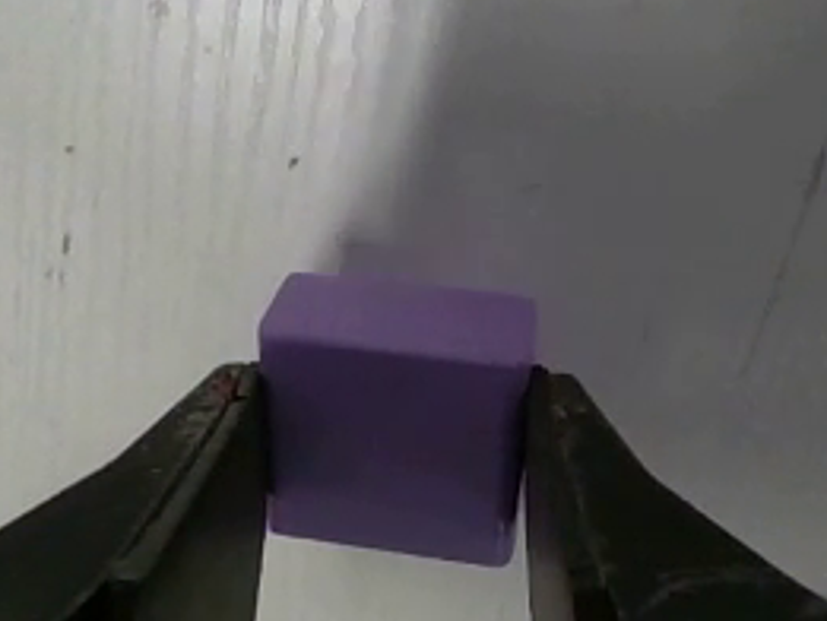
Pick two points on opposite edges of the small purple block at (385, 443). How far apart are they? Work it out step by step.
Real size ≈ 3.1 cm
Edges: (374, 545), (404, 283)
Size in the image = sqrt((404 - 374)^2 + (545 - 283)^2) = 264 px
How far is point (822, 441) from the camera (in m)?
0.16
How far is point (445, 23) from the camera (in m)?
0.14
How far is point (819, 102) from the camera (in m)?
0.14
